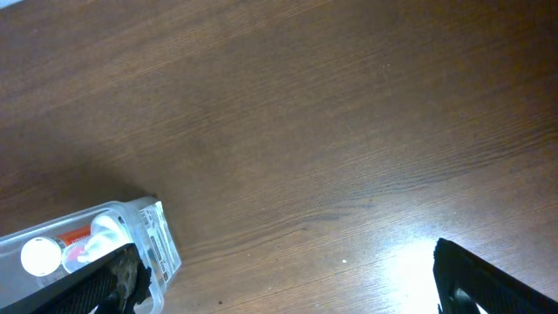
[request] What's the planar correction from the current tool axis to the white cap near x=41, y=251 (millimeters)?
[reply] Left: 210 millimeters, down: 110 millimeters
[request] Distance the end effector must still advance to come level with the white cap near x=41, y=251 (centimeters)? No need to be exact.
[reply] Approx. 12 centimeters
